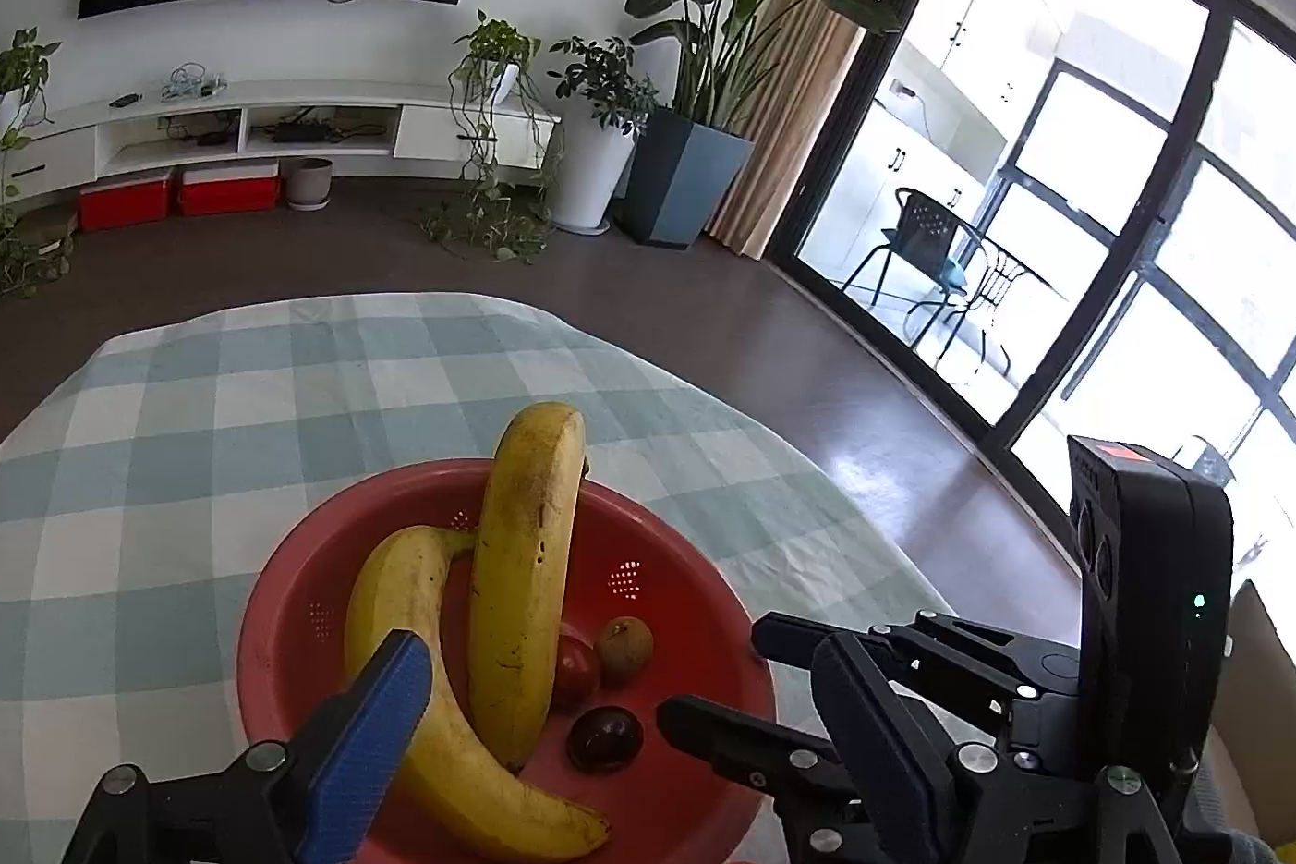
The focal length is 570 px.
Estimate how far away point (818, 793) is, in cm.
12.5
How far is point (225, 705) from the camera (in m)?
0.19
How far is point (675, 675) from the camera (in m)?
0.24
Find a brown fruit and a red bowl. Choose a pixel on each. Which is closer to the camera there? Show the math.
Brown fruit: pixel (624, 644), depth ≈ 24.8 cm
Red bowl: pixel (675, 819), depth ≈ 18.1 cm
Compare the depths: 18.1 < 24.8
Answer: red bowl
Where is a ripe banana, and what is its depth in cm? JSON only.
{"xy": [450, 773], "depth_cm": 16.2}
